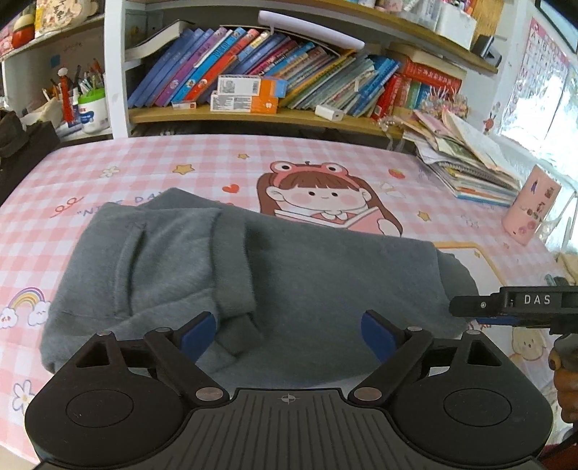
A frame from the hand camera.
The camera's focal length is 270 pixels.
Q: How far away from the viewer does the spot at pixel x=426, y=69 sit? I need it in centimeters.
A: approximately 54.0 cm
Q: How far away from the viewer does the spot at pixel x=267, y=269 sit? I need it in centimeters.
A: approximately 25.9 cm
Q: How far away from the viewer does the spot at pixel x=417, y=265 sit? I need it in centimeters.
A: approximately 27.2 cm
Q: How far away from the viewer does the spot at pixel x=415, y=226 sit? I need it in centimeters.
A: approximately 38.0 cm
